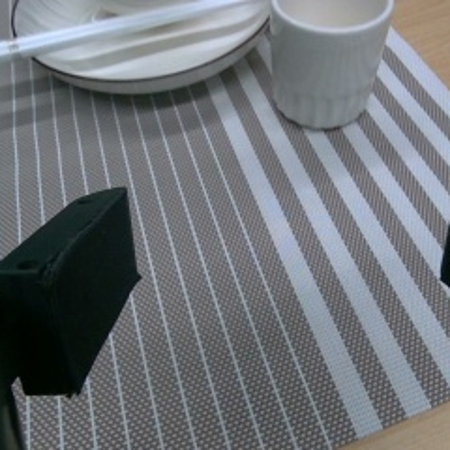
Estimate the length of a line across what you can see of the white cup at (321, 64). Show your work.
True size ≈ 5.8 cm
Edges: (272, 64), (377, 64)
Apparent size = 377 − 272 = 105 px
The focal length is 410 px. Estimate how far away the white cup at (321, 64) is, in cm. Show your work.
Depth = focal length × true size ÷ apparent size = 410 × 5.8 ÷ 105 = 22.6 cm
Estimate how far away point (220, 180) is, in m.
0.24
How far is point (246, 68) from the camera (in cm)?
29.0
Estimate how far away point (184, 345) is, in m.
0.19
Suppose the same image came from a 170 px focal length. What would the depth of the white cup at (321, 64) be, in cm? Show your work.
Depth = focal length × true size ÷ apparent size = 170 × 5.8 ÷ 105 = 9.4 cm
